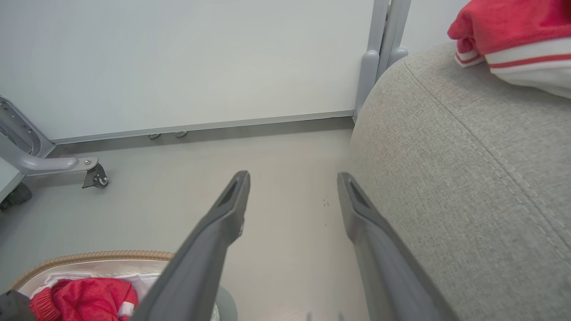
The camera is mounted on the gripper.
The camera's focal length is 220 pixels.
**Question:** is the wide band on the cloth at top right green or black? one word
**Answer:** White

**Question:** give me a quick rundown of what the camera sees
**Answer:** Two dark gripper fingers point out over a smooth grey floor, with a big white panel on a metal frame across the back. A grey upholstered piece fills the right side with a red and white cloth on top. At bottom left there's a light-lined container with a tan rim and more red and white fabric in it.

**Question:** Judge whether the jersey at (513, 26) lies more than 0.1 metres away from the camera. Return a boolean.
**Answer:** true

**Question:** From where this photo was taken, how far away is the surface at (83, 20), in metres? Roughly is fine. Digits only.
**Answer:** 0.44

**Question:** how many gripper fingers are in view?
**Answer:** Two

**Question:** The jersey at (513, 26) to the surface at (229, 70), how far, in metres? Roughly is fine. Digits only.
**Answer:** 0.50

